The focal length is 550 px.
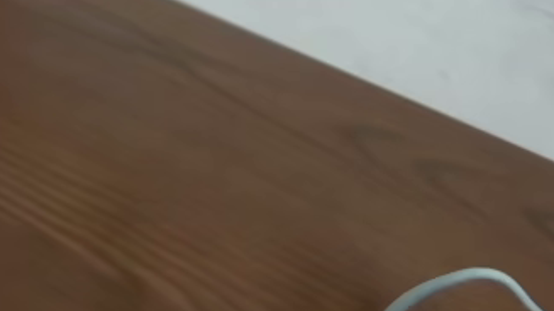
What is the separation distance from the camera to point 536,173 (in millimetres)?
544

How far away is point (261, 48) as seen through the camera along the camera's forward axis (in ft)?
2.093

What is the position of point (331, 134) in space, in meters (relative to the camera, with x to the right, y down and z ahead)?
(0.054, -0.020, 0.539)

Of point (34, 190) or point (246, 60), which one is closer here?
point (34, 190)

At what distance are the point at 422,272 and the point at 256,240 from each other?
13.3 centimetres

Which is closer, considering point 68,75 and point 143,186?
point 143,186

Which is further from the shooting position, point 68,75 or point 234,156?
point 68,75

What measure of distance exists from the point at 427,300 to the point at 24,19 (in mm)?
481

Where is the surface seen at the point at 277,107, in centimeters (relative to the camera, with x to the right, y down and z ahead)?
(0.2, -4.7, 55.9)

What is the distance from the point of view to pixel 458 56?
548mm

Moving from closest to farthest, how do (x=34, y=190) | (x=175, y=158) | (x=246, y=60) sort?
(x=34, y=190) → (x=175, y=158) → (x=246, y=60)

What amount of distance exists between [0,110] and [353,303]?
1.085ft

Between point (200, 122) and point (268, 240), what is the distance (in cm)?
14.8

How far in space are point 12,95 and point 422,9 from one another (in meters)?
0.380

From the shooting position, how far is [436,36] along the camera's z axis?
1.802ft

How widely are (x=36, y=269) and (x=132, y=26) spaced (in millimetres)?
326

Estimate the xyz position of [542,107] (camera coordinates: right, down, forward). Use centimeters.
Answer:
(26.9, -5.0, 52.9)

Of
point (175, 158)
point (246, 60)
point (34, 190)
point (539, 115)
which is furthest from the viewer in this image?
point (246, 60)

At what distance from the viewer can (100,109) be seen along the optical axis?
1.687 ft

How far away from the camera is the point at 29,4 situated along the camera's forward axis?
626 millimetres

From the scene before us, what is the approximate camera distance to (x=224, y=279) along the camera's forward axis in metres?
0.393

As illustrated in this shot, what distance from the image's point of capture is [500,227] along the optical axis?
47.5cm

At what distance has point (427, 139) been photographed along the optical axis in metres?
0.558
